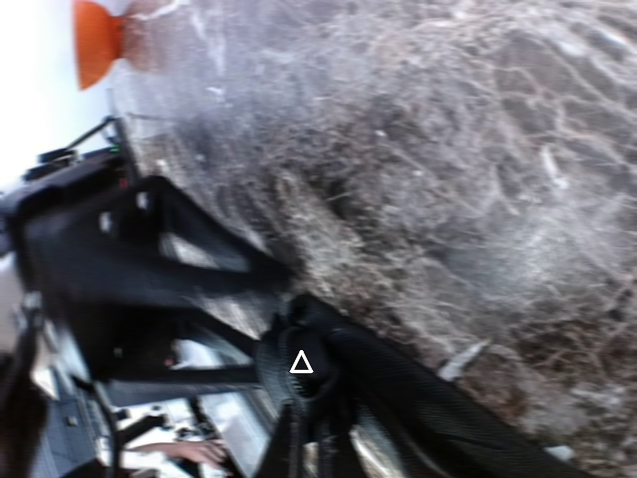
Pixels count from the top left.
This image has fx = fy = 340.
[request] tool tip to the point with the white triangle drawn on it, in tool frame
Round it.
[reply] 0 cm to the left, 2 cm up, 0 cm forward
